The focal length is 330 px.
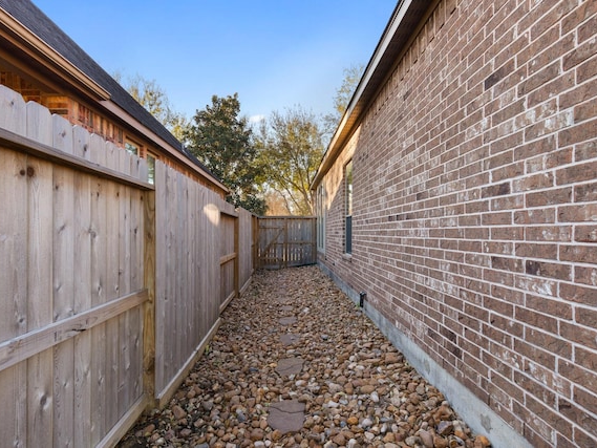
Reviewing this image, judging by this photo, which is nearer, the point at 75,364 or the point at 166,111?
the point at 75,364

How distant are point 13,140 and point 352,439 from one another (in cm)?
255

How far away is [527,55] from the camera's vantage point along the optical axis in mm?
1843

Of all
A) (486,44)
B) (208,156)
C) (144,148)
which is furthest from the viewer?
(208,156)

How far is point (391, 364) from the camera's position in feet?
11.2

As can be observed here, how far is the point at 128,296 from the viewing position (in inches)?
86.4

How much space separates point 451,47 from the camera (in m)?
2.70

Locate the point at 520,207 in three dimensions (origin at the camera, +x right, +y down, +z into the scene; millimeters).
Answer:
(1232, -92, 1868)

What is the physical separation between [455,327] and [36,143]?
2.80 meters

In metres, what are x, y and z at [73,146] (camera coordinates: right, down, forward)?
(-1.12, -0.38, 1.62)

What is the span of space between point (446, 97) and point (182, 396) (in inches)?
132

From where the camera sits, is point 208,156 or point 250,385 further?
point 208,156

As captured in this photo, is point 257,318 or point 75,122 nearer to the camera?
point 75,122

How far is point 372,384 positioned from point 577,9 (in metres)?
2.91

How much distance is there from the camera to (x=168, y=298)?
2745 mm

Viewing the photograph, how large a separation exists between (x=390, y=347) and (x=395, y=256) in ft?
3.45

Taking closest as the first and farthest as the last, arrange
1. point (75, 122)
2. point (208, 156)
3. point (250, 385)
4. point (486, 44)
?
point (486, 44)
point (250, 385)
point (75, 122)
point (208, 156)

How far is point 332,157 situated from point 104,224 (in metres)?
7.62

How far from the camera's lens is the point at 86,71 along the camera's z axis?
523 centimetres

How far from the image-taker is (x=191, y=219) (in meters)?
3.43

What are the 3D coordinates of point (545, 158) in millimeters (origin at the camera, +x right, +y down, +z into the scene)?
(1242, -328, 1703)

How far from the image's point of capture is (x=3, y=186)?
1265mm

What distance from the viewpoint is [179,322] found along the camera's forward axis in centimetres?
300
